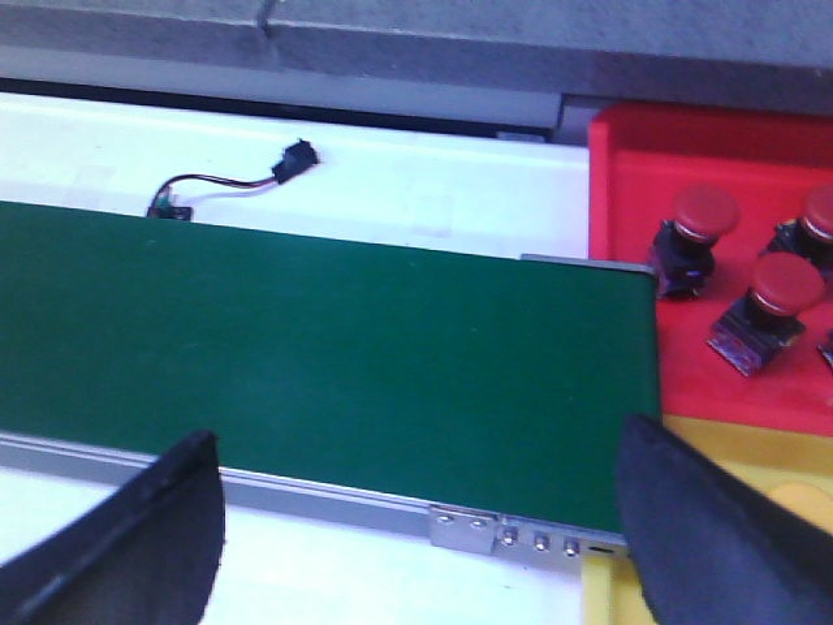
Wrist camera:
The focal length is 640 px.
Starting from the middle of the photo, should the arm slide right or left to avoid the yellow tray at (x=788, y=465)?
1: left 2: right
Answer:
1
Mirror this picture across its vertical midline: is the yellow tray at (x=788, y=465) now left or right of centre?
1: left 2: right
Answer:
1
